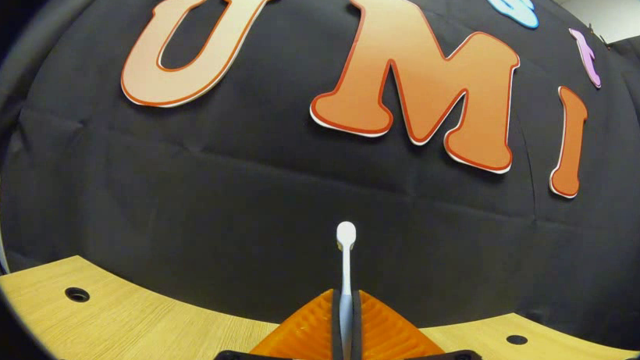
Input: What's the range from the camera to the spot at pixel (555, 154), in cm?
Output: 37.4 centimeters or so.
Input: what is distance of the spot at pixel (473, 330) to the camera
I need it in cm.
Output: Close to 37.9 centimeters.
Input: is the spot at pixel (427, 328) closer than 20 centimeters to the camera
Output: No
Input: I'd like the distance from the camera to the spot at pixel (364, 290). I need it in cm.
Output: That's 37.3 centimeters.
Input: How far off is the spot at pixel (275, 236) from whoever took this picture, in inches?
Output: Depth: 14.3 inches.
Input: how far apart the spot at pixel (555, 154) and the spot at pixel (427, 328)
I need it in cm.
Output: approx 52.8 centimeters
